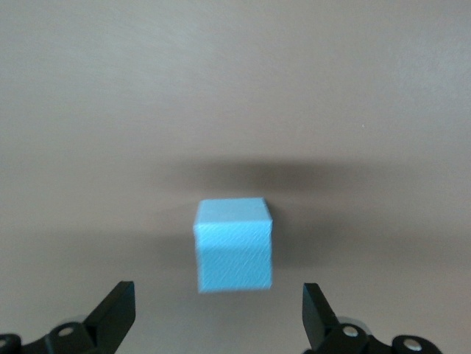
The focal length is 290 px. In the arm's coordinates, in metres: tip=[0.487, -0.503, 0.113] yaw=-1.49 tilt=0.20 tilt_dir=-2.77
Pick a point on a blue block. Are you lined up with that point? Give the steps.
Blue block: at (231, 228)
Going straight down, the gripper lands at: (219, 242)
Error right in the picture ≈ 0.009 m
Error up in the picture ≈ 0.010 m
Picture right, in the arm's axes = (cos(yaw), sin(yaw)) = (cos(-1.49), sin(-1.49)) = (0.081, -0.997)
Picture up, in the arm's axes = (-sin(yaw), cos(yaw)) = (0.997, 0.081)
Move = error right * picture right + error up * picture up = 0.009 * (0.081, -0.997) + 0.010 * (0.997, 0.081) = (0.011, -0.008) m
Target = tip + move = (0.487, -0.503) + (0.011, -0.008) = (0.498, -0.511) m
Distance to move = sqrt(0.011^2 + (-0.008)^2) = 0.014 m
Lined up (within 0.02 m)? 0.014 < 0.02, so yes
